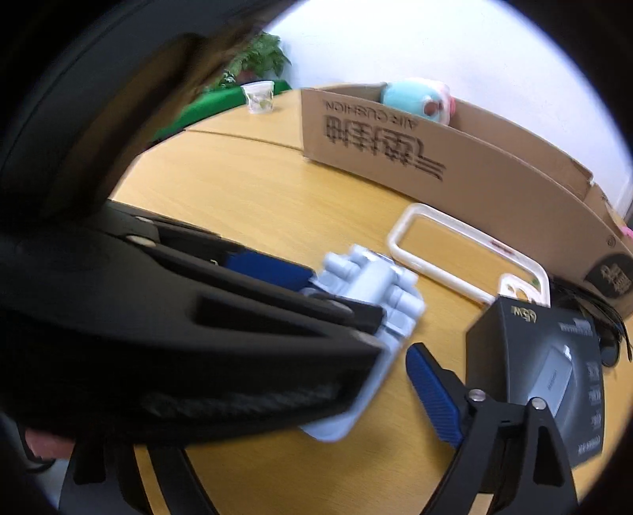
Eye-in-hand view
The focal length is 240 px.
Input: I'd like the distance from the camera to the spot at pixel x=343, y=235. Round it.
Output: About 8in.
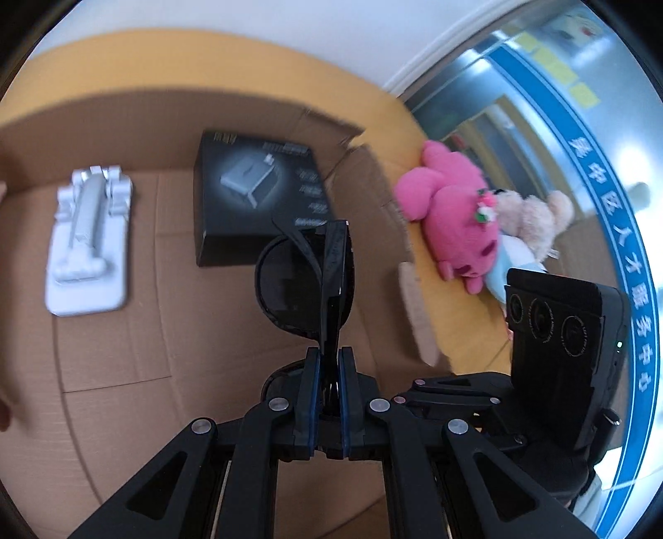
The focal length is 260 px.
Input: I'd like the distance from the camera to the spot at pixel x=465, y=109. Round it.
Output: About 22in.
